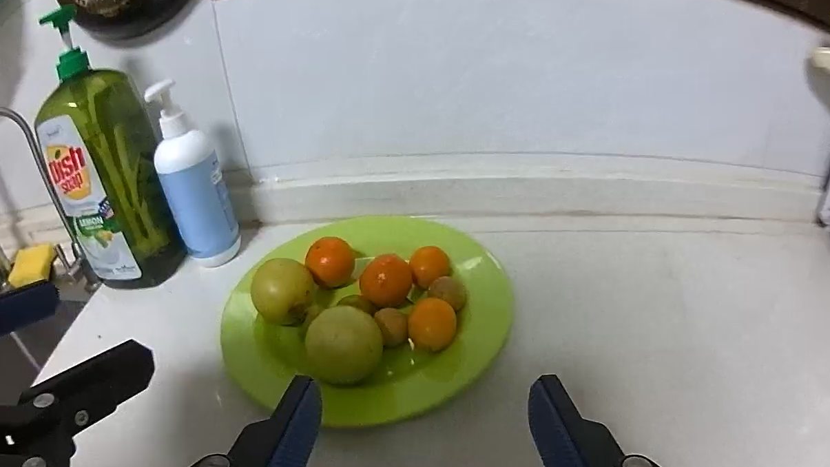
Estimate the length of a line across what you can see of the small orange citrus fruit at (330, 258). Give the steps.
True size: about 4.0 cm
Edges: (324, 286), (335, 237)
Size in pixels = sqrt((335 - 324)^2 + (286 - 237)^2) = 50 px
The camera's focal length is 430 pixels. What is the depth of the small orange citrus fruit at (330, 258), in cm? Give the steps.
Depth = focal length * true size / size in pixels = 430 * 4.0 / 50 = 34.4 cm
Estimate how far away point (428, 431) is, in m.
0.244
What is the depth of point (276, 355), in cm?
28.6
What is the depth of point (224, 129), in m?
0.395
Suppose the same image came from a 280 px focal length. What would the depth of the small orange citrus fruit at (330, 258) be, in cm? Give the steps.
Depth = focal length * true size / size in pixels = 280 * 4.0 / 50 = 22.4 cm
